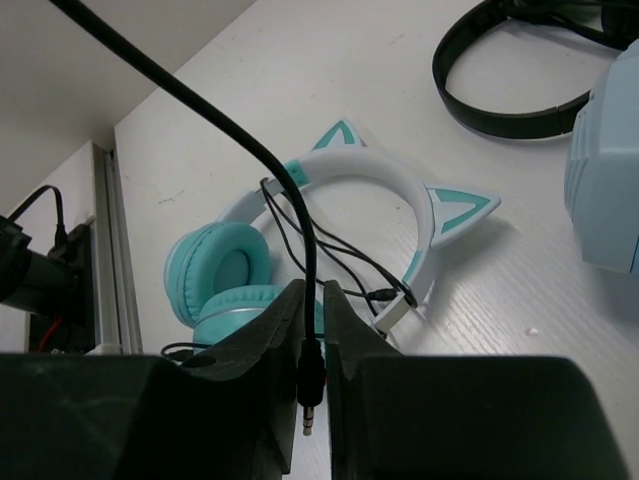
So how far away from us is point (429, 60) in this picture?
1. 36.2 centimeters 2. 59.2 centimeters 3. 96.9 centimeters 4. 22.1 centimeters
1. 36.2 centimeters
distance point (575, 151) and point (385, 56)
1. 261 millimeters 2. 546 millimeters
1. 261 millimeters
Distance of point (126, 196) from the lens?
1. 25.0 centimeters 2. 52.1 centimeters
2. 52.1 centimeters
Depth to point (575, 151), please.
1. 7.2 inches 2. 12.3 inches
1. 7.2 inches
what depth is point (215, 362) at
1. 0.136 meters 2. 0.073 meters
2. 0.073 meters
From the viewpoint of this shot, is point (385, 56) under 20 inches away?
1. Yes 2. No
1. Yes
